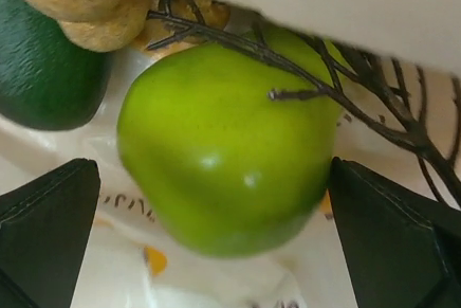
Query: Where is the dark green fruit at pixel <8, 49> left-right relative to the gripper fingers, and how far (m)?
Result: 0.063 meters to the left.
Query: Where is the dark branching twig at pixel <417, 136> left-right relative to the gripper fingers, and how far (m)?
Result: 0.066 meters to the right.
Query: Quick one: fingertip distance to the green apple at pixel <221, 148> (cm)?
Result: 3.2 centimeters.
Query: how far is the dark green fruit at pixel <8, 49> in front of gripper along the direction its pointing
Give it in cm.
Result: 1.8 centimeters.
